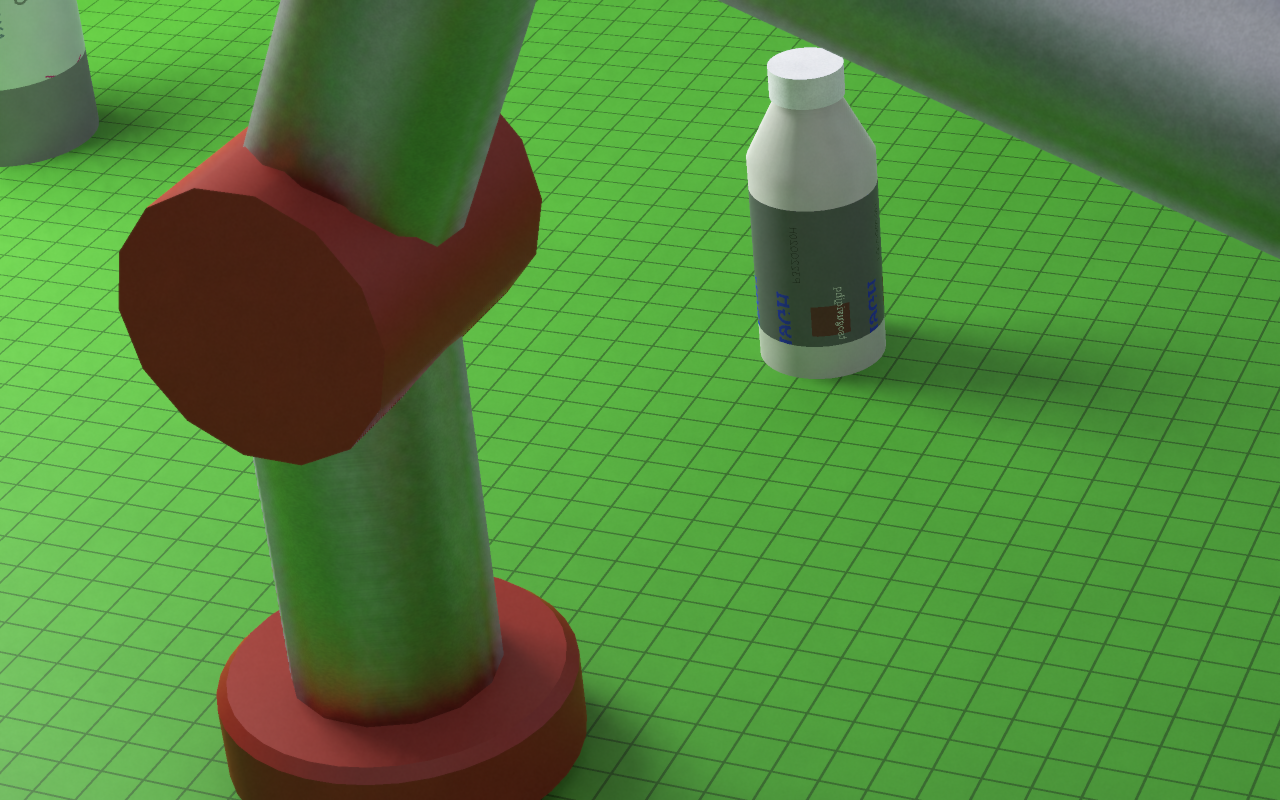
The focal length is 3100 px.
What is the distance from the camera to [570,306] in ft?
4.356

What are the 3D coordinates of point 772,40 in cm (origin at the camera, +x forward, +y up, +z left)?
(155.0, 18.0, -6.6)

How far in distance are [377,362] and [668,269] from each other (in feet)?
1.467

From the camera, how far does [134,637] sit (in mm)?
1137

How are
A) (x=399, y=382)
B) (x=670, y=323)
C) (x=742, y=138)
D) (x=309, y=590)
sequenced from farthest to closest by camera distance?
(x=742, y=138)
(x=670, y=323)
(x=309, y=590)
(x=399, y=382)

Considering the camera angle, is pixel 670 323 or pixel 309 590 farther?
pixel 670 323

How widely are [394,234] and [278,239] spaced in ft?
0.118

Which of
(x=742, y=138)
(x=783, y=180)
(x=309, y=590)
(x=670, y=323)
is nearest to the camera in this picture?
(x=309, y=590)

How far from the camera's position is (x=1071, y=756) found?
3.376ft

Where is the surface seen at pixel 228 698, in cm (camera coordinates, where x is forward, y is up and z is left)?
(103.8, -10.0, 13.8)

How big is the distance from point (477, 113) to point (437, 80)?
2.3cm

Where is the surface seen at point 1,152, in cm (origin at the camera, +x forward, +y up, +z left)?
(149.4, 11.9, 30.8)

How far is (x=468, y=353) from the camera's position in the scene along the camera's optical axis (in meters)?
1.300

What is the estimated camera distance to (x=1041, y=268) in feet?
4.335

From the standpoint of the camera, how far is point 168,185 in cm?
146.4

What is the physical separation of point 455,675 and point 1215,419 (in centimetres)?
35.1

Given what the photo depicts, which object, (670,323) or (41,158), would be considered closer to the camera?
(670,323)

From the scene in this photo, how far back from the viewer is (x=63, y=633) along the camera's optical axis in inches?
45.02

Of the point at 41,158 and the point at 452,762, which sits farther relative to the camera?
the point at 41,158

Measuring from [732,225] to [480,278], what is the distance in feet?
1.411

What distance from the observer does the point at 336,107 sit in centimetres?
89.2

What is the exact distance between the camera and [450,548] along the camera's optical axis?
3.267 ft

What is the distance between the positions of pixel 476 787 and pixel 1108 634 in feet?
0.774
